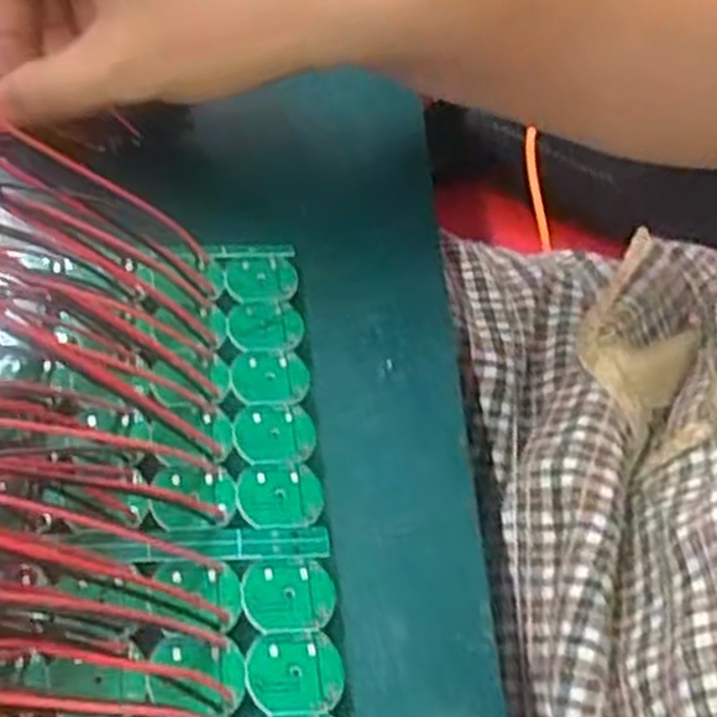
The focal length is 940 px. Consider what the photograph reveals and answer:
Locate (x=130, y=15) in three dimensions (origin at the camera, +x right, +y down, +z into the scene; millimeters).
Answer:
(-67, -102, 268)

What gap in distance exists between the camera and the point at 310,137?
0.370 m

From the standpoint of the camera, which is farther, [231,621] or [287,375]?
[287,375]

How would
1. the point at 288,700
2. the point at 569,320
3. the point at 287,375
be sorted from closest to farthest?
the point at 288,700 → the point at 287,375 → the point at 569,320

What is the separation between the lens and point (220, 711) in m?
0.204

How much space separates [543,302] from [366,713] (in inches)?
8.28

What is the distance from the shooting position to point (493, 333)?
36.0 centimetres

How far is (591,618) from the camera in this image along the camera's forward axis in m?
0.288

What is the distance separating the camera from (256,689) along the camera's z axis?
208mm

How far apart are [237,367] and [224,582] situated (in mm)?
64

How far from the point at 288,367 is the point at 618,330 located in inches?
6.05

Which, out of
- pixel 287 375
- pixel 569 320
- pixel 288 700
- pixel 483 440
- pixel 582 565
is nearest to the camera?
pixel 288 700

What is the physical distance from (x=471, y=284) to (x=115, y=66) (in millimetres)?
169

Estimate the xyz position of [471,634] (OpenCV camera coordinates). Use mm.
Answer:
(27, 67, 234)

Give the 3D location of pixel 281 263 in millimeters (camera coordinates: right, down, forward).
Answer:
(-24, -29, 287)

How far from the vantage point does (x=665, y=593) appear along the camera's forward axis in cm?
29.3

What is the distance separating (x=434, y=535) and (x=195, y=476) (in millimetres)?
64

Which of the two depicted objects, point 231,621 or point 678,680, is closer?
point 231,621

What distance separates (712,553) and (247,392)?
137 mm

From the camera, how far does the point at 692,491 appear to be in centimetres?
30.6

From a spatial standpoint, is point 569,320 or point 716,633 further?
point 569,320

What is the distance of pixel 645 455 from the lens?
1.118 ft

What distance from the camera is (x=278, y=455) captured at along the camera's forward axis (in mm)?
246
